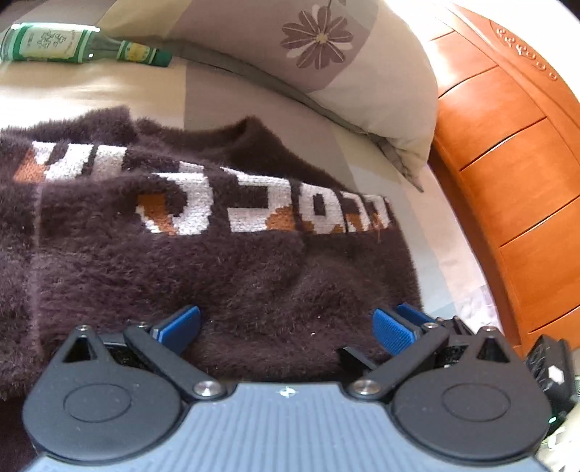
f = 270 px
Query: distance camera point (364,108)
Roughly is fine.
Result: 0.41 meters
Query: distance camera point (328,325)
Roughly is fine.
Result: 0.19 meters
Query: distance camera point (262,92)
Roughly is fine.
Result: 0.36 meters
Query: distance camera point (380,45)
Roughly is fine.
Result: 0.34 meters
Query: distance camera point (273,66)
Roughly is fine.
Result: 0.33 meters
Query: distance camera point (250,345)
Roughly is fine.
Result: 0.15 meters
